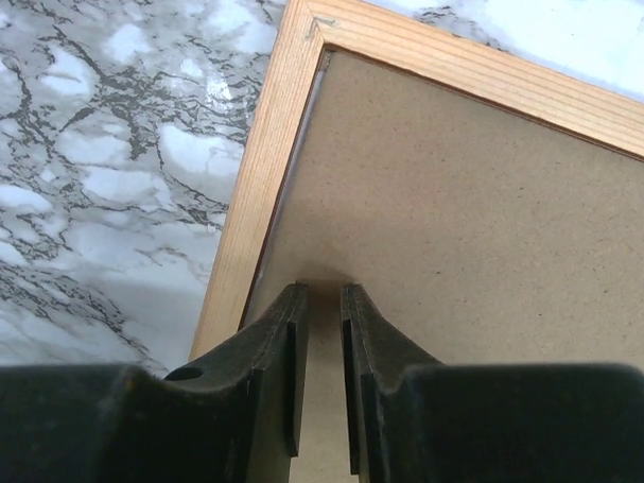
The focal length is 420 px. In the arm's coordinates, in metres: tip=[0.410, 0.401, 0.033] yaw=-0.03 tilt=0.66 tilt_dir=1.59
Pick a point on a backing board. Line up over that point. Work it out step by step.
Backing board: pixel (477, 248)
Going straight down, the gripper lands at: (325, 293)
Offset right in the image ≈ 0.054 m
Offset up in the image ≈ 0.017 m
Image right, in the arm's axes = (cos(yaw), sin(yaw)) = (cos(-0.03), sin(-0.03)) = (1.000, -0.030)
Image up, in the arm's axes = (-sin(yaw), cos(yaw)) = (0.030, 1.000)
Move = offset right × image right + offset up × image up = 0.054 × (1.000, -0.030) + 0.017 × (0.030, 1.000) = (0.055, 0.015) m
Goal = tip + move = (0.410, 0.401) + (0.055, 0.015) = (0.465, 0.416) m
Distance to move = √(0.055² + 0.015²) = 0.057 m
Lined up before moving (within 0.02 m)? 0.057 ≥ 0.02, so no
